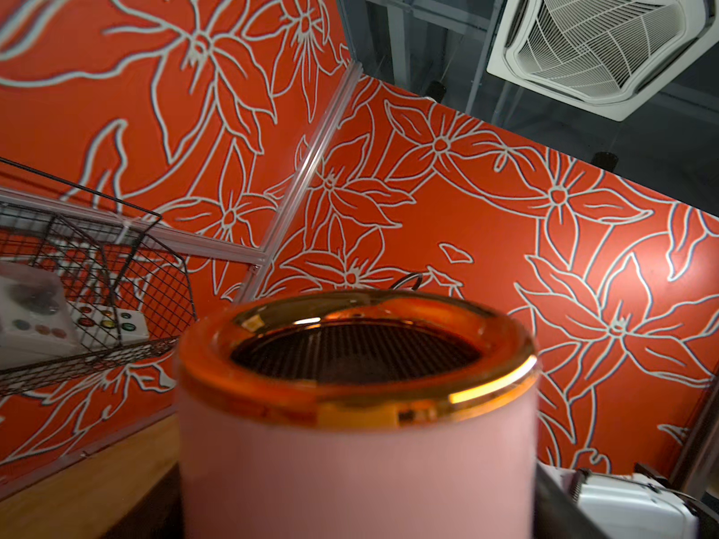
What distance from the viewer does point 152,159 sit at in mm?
429

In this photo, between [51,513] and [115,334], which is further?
[51,513]

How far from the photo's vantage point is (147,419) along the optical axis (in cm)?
66.8

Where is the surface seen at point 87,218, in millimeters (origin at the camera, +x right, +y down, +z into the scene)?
(-328, -58, 359)

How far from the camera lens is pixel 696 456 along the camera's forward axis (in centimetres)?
60.8

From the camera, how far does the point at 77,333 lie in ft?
0.964

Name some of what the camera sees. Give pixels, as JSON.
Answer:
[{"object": "fine dark mesh", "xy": [359, 345]}]

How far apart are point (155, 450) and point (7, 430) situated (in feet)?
0.783

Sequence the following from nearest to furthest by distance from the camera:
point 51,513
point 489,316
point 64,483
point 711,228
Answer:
point 489,316, point 51,513, point 64,483, point 711,228

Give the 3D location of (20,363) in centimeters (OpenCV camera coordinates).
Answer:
(-28.5, 7.4, 25.3)

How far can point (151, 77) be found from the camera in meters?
0.376

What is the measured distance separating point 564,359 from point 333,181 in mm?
676

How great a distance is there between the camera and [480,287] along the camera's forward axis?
0.722m

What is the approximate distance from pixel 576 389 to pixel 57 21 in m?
0.982

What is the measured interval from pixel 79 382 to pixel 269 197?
48.0 cm

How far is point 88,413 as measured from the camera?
53.2 cm

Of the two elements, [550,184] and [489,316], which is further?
[550,184]

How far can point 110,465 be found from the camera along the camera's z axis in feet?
1.755
